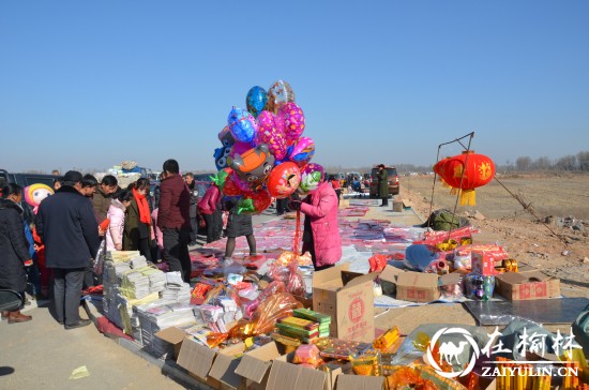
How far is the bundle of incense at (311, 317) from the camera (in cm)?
390.2
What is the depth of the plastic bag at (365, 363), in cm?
312.3
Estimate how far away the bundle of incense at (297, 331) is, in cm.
371.3
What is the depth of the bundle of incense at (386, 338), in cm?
376.3
